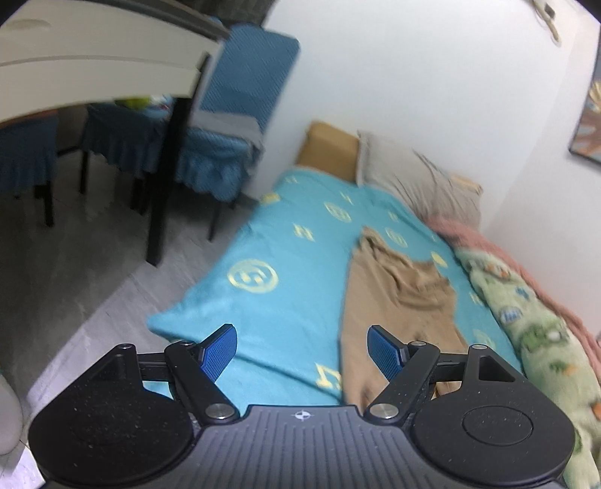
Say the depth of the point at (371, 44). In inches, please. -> around 38.0 inches
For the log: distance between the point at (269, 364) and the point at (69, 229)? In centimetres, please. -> around 101.7 centimetres
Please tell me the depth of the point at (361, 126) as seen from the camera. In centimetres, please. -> around 117.1 centimetres
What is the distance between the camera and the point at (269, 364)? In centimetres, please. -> around 28.8 centimetres
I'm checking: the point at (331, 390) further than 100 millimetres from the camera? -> yes
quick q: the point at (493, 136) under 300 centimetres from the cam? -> yes
